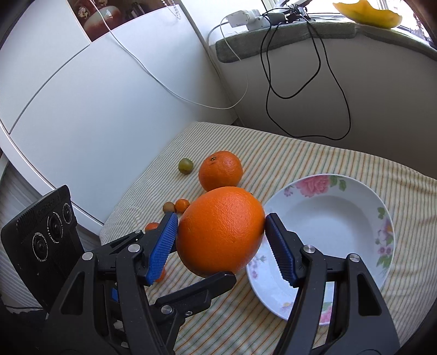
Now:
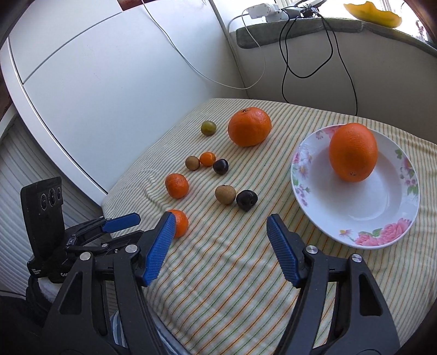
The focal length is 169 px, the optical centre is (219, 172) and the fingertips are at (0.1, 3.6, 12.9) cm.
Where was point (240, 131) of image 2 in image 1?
[208, 184]
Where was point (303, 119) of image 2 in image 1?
[281, 157]
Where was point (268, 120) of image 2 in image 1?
[238, 168]
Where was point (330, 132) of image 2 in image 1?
[302, 185]
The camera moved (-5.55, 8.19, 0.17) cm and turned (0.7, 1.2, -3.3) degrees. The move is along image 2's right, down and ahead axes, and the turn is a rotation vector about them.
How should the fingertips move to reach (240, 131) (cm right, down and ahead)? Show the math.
Same point in image 1: (208, 184)
Lens distortion: small
Corrected for the turn = (208, 184) rotated by (-0.7, -1.2, 3.3) degrees = (204, 185)
Shift in y = 185 - 131 = 54 px
Pixels from centre = 185 - 172 = 13 px
Depth = (focal length · move down - pixels from centre · move ahead) / shift = (169 · 8.19 - 13 · 0.17) / 54 = (1384.11 - 2.21) / 54 = 1381.9 / 54 = 25.6 cm
Right of the camera = (x - centre x) · depth / focal length = (240 - 219) · 25.6 / 169 = 3.2 cm
Down from the camera = (y - centre y) · depth / focal length = (131 - 172) · 25.6 / 169 = -6.2 cm
Offset = (right, down, depth) - fingertips = (3.2, -6.2, 25.6) - (0.1, 3.6, 12.9) = (3.1, -9.8, 12.7) cm
Between the fingers? no
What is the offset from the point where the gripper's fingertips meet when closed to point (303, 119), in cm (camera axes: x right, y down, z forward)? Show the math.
Same point in image 1: (281, 157)
Lens distortion: too large to triangulate
Estimated depth ≈ 27.5 cm
Right of the camera ≈ 15.7 cm
Down from the camera ≈ -9.8 cm
Offset = (right, down, depth) - fingertips = (15.7, -9.8, 27.5) - (0.1, 3.6, 12.9) = (15.6, -13.4, 14.6) cm
Between the fingers? no
